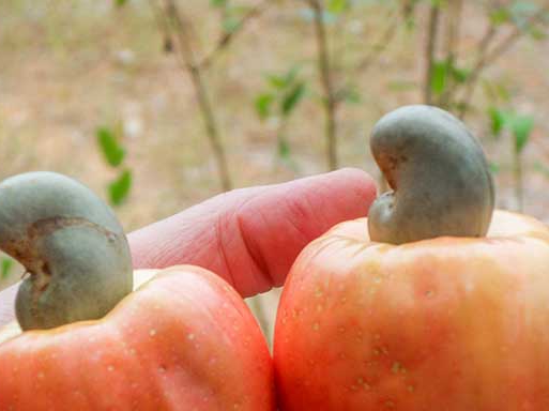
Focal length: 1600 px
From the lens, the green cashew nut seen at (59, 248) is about 34.5 centimeters away.
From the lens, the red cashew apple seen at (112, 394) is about 33.2 centimeters away.
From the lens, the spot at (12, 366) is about 33.5 centimeters away.
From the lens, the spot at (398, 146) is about 34.6 centimeters away.
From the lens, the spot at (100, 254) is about 34.6 centimeters away.
